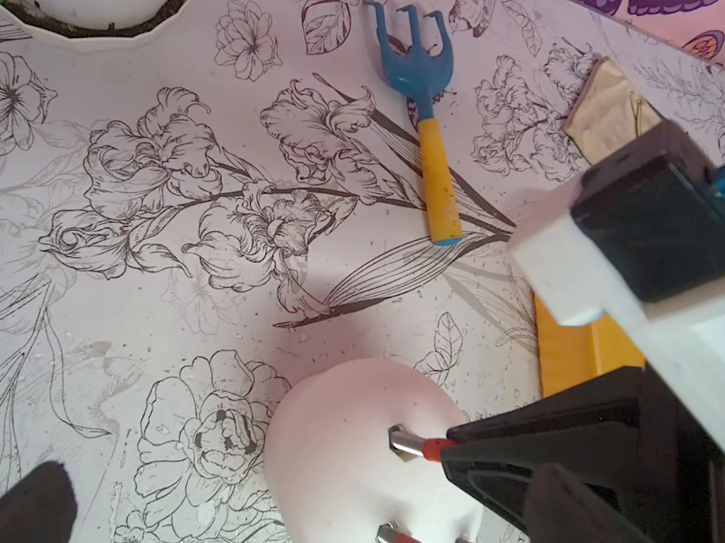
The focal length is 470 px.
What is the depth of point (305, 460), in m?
0.238
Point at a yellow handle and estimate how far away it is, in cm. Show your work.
Pixel: (443, 210)
Edge pixels: (431, 119), (447, 244)
Size in pixels = sqrt((447 - 431)^2 + (244 - 119)^2) = 126 px
Actual size: about 10.3 cm
Distance from the camera = focal length * actual size / size in pixels = 470 * 10.3 / 126 = 38.4 cm
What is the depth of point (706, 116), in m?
0.632
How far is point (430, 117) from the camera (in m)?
0.406
